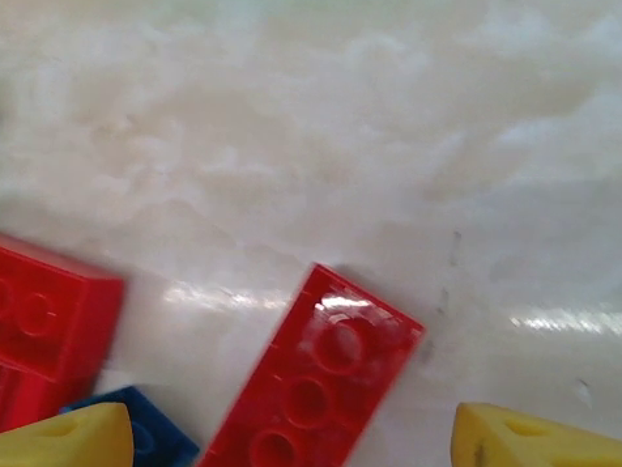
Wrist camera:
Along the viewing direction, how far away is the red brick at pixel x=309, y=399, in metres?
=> around 0.134 m
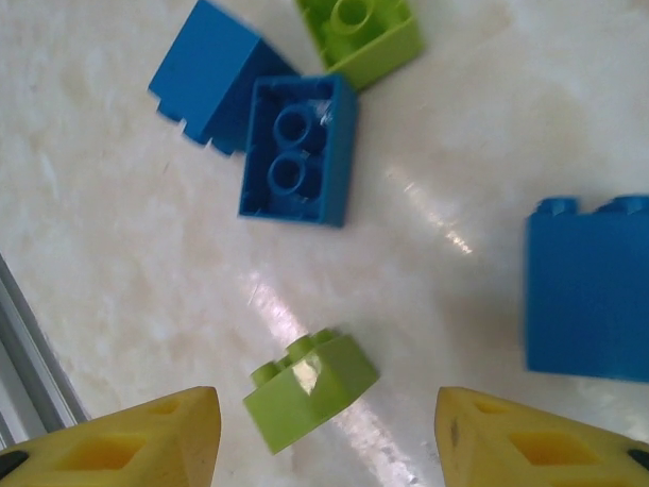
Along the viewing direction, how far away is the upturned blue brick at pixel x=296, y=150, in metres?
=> around 0.144 m
